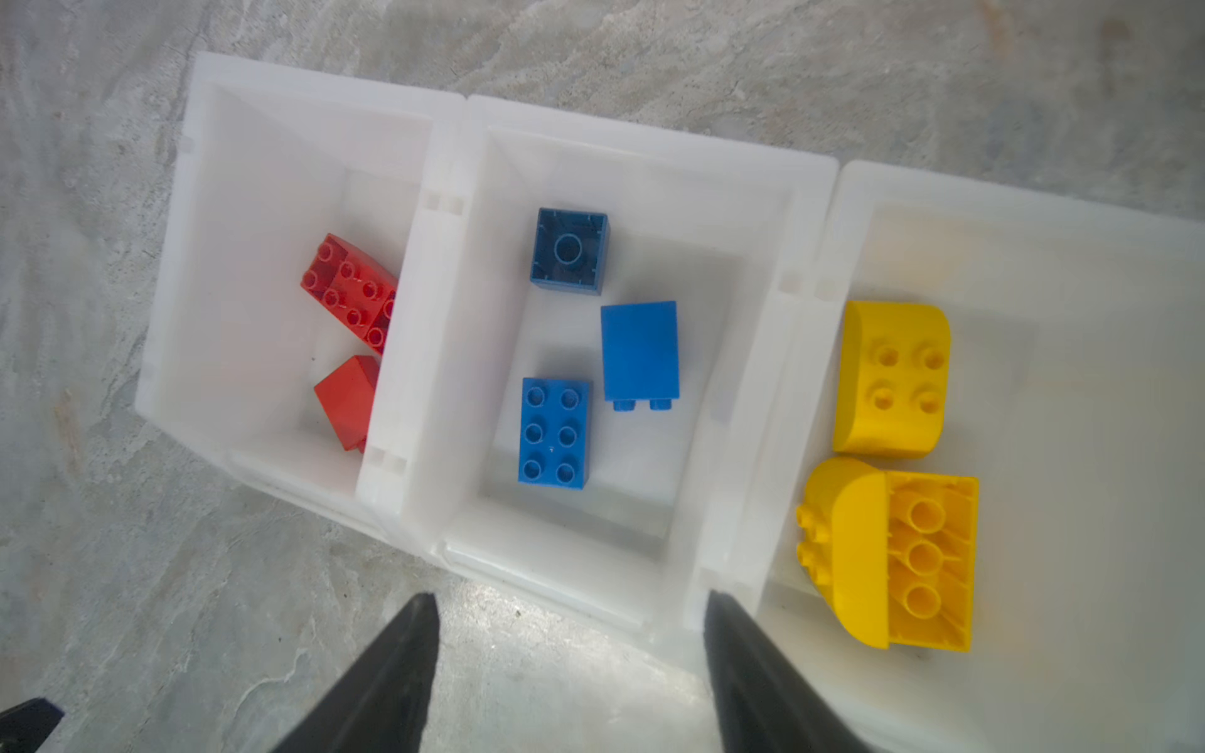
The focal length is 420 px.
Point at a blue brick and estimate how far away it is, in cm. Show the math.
Location: (554, 430)
Endpoints: (520, 432), (588, 435)
Size in pixels = sqrt((588 - 520)^2 + (435 - 432)^2) = 68 px
Actual size ≈ 3.2 cm
Depth = focal length * actual size / size in pixels = 420 * 3.2 / 68 = 19.8 cm
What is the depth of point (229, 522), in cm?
26.6
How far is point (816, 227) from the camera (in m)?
0.12
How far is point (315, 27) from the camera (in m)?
0.25
